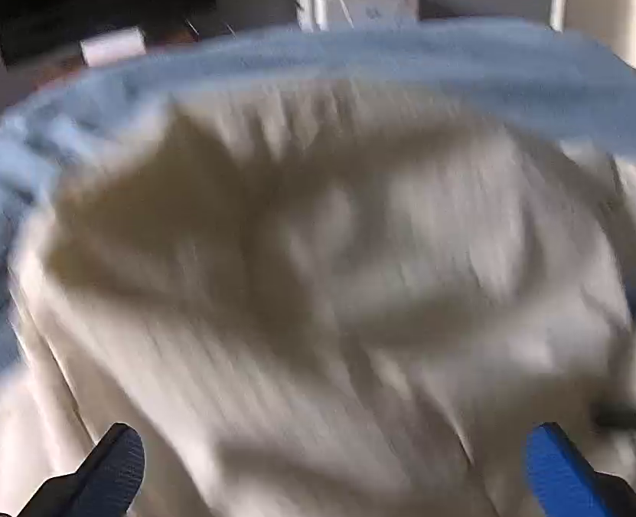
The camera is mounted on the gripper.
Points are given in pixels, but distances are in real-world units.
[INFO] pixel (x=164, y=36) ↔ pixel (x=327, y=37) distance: 93.6 centimetres.
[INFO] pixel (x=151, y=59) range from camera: 55.8 centimetres.
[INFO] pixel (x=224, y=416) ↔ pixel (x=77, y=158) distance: 40.4 centimetres.
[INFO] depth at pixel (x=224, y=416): 13.1 centimetres.
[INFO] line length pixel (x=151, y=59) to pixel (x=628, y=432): 62.7 centimetres.
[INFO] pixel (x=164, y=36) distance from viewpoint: 128.1 centimetres.
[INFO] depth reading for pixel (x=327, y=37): 57.8 centimetres.
